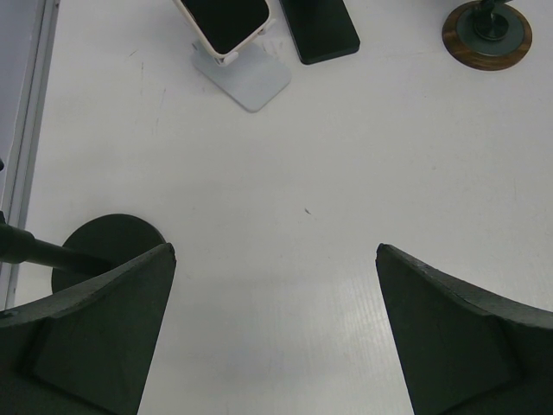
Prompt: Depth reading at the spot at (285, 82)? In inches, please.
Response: 14.7

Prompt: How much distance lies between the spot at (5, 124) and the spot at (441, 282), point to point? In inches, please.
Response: 20.8

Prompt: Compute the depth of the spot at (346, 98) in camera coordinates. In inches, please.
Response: 14.4

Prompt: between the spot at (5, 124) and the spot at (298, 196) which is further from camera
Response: spot at (5, 124)

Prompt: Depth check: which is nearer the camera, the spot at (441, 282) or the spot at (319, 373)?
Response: spot at (441, 282)

